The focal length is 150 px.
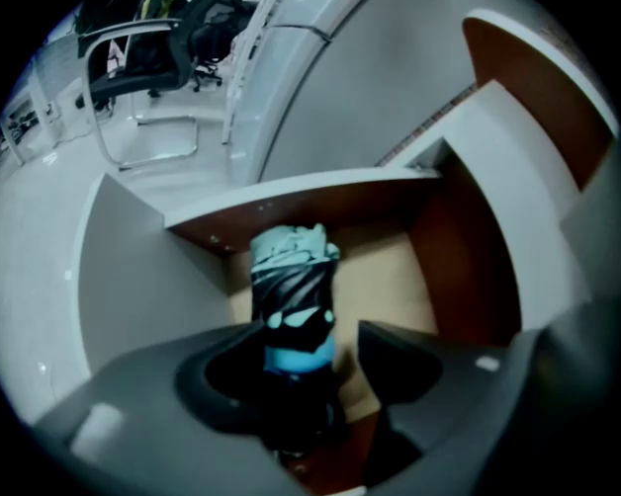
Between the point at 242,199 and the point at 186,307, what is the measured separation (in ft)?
0.294

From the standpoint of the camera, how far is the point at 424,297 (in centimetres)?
18.9

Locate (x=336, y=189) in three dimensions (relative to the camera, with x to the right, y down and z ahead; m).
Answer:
(0.020, -0.046, 0.110)

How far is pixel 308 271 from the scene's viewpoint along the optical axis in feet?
0.380

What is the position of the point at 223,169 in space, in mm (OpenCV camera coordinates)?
(-459, -418, 675)

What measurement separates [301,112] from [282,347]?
45.6 centimetres

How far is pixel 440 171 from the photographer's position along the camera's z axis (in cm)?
12.7

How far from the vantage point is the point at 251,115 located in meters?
0.357

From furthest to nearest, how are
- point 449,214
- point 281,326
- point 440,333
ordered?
point 440,333 > point 449,214 > point 281,326

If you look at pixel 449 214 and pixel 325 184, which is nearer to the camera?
pixel 325 184

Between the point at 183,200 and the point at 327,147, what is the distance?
64.9 centimetres

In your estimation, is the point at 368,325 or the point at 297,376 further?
the point at 297,376

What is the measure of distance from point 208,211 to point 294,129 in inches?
15.12

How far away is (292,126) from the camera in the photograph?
1.075 ft

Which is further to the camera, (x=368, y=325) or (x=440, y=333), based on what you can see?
(x=440, y=333)

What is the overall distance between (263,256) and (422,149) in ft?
0.559

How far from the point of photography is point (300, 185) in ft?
0.334

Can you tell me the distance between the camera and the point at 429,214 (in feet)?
0.540

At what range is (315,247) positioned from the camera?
12.7 centimetres

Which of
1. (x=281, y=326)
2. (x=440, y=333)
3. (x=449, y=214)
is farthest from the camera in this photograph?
(x=440, y=333)

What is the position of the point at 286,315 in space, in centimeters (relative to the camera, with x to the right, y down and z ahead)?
(-1.7, 4.8, 10.0)

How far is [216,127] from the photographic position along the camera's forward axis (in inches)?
29.11

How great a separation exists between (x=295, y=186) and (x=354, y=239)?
4.90 inches
